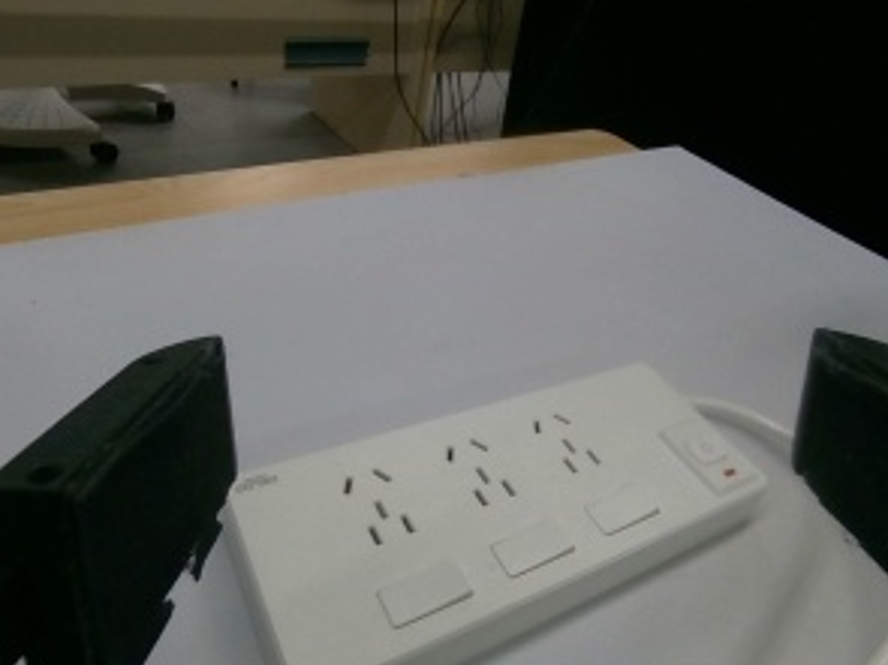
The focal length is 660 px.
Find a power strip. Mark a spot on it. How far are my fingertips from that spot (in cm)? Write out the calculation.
Where the fingertips would meet: pixel (501, 368), depth ≈ 11.4 cm
Power strip: pixel (434, 534), depth ≈ 23.2 cm
Forward = object depth − fingertip depth = 23.2 − 11.4 = 11.8 cm
Right of the fingertips ≈ -1.4 cm
Down from the fingertips ≈ 6.7 cm
Total distance = √(forward² + right² + down²) = √(11.8² + (-1.4)² + 6.7²) = 13.6 cm
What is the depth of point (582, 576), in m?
0.231
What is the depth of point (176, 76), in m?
1.401
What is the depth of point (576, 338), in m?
0.384
